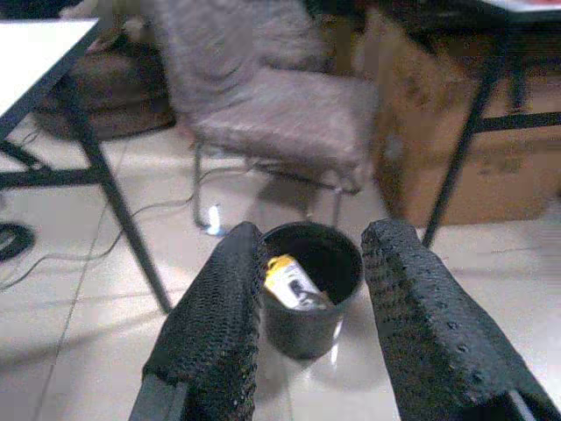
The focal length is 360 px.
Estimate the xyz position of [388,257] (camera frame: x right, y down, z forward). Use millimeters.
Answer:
(23, 10, 80)

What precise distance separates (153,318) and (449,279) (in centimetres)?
98.6

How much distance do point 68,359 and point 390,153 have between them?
3.541 feet

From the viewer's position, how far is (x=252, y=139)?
0.848 m

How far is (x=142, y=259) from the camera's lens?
787mm

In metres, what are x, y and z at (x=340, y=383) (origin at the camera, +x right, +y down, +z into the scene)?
(0.134, 0.406, 0.839)

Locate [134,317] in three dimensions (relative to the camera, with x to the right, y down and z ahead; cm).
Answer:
(-39.6, 28.1, 94.5)

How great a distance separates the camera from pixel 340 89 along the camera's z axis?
97.9cm

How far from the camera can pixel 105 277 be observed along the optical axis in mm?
1030

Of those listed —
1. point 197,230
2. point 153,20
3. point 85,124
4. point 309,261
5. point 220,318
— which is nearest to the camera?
point 220,318

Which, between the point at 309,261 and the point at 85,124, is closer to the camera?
the point at 85,124

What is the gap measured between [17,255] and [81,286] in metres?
0.264

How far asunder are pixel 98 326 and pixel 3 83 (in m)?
0.721

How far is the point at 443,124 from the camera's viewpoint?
90.4 cm

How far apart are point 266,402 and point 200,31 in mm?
896

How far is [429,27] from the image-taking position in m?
0.958

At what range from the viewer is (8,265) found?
1.062 metres

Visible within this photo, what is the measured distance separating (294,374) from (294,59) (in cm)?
95.2

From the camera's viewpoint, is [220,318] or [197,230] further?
[197,230]

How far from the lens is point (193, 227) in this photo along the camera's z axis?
1.160 metres

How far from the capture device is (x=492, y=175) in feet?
3.389

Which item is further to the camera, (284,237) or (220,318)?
(284,237)

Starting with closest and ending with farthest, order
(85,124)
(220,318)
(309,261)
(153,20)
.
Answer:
(220,318)
(85,124)
(153,20)
(309,261)
